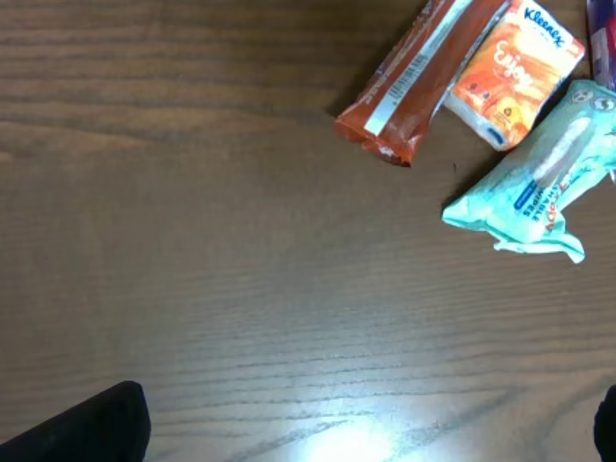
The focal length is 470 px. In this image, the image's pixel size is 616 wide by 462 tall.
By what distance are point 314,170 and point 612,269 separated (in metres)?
0.205

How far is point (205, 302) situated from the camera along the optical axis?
11.30 inches

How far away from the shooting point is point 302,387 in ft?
0.938

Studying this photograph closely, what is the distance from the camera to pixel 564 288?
11.26 inches

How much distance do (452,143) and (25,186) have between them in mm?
251

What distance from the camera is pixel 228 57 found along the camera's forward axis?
290 millimetres

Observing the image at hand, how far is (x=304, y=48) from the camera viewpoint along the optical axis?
0.289 metres

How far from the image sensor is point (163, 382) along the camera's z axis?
28.7cm

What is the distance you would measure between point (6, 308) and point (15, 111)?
11.2 centimetres

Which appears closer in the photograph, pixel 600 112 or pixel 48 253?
pixel 600 112

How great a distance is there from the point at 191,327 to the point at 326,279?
0.276 ft

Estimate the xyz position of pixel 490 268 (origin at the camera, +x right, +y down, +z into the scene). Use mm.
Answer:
(116, 23, 287)

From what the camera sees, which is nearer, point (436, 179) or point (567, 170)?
point (567, 170)

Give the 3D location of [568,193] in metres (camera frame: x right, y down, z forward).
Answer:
(0.148, -0.021, 0.251)

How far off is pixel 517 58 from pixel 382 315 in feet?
0.552

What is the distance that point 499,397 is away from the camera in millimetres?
285

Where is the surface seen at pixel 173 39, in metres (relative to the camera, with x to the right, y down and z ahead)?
(-0.077, -0.112, 0.290)

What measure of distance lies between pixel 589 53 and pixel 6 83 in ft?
1.152

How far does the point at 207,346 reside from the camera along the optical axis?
287mm

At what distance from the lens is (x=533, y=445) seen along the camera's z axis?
28.5cm
